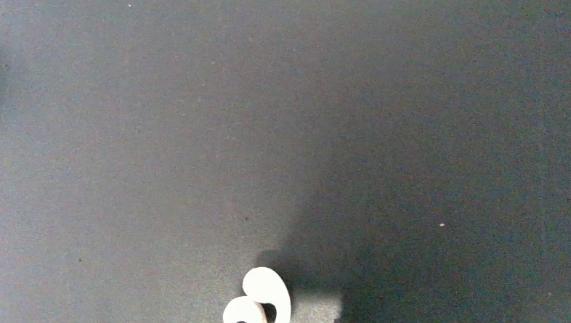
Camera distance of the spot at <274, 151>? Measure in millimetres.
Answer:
Roughly 121 millimeters from the viewpoint.
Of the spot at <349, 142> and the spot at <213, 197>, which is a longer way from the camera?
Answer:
The spot at <213, 197>, I'd say.
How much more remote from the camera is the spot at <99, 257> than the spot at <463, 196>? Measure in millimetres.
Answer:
By about 62 millimeters.
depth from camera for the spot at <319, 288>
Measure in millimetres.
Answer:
I'd estimate 114 millimeters.
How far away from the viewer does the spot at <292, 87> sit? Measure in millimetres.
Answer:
Maybe 118 millimeters.
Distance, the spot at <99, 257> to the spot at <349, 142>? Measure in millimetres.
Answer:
Around 139 millimeters.
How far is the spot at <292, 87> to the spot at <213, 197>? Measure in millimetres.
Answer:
Somewhere around 56 millimeters.
